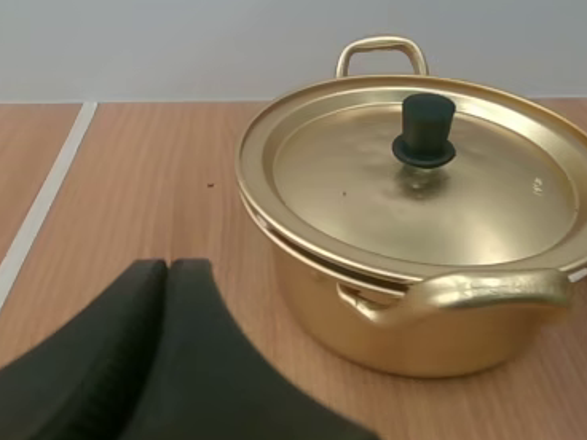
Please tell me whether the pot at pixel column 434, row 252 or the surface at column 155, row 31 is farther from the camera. The surface at column 155, row 31 is further away.
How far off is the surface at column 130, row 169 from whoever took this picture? About 412 mm.
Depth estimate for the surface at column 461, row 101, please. I'd say 339 mm.
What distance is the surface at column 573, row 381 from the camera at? Estimated at 286 mm.
